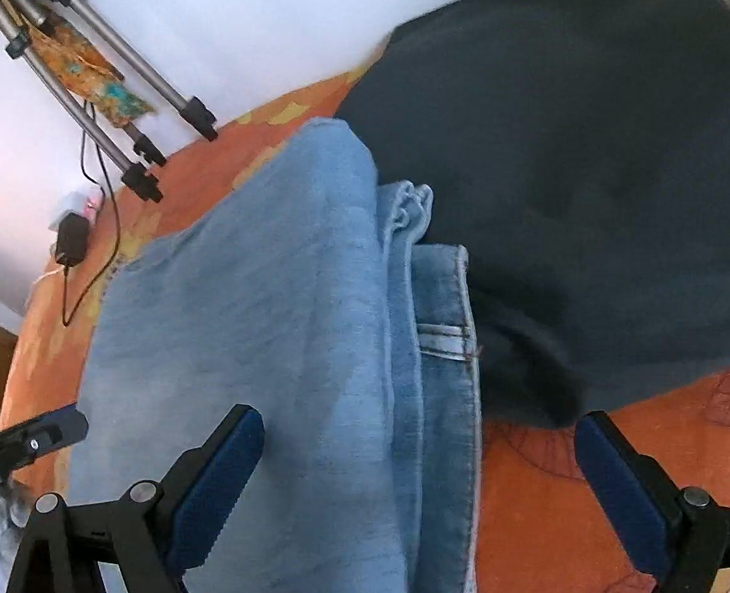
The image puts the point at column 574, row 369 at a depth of 10 centimetres.
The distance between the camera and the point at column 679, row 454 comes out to 9 centimetres.
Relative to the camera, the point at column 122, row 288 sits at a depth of 22 centimetres.
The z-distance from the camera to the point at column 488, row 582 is 10 centimetres.
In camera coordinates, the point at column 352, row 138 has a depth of 14 centimetres.
